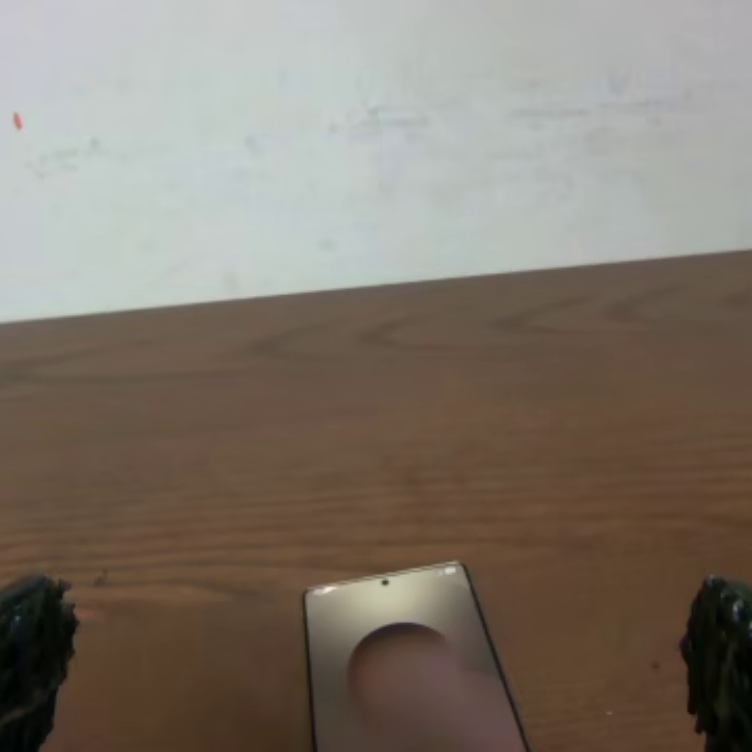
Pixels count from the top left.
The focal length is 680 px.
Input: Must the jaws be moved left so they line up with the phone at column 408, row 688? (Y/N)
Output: N.
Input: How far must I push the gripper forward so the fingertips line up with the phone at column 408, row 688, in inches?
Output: Looks like 4.4 in.
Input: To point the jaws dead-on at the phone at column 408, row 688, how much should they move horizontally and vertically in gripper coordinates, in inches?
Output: Shift 0.4 in right and 6.0 in down.
